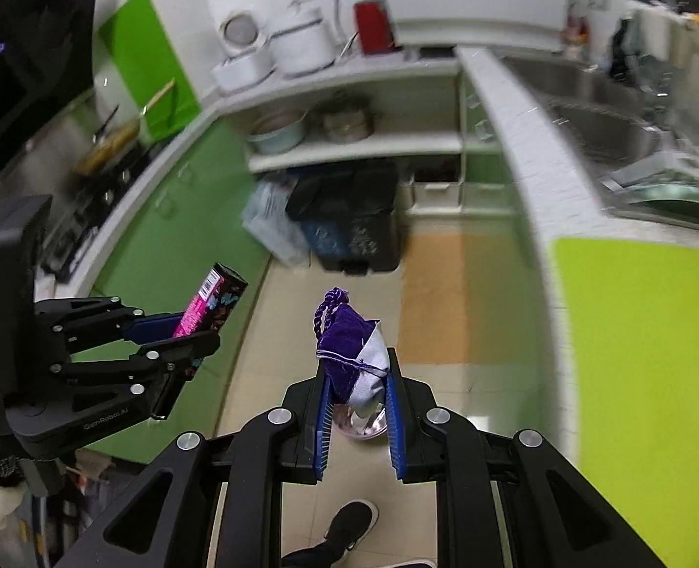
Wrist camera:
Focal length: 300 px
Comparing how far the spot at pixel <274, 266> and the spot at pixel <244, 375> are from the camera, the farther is the spot at pixel <274, 266>.
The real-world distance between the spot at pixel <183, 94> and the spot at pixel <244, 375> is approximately 122 cm.
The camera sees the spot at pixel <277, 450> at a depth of 7 cm.
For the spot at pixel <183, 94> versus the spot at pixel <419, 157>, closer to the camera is the spot at pixel <183, 94>.
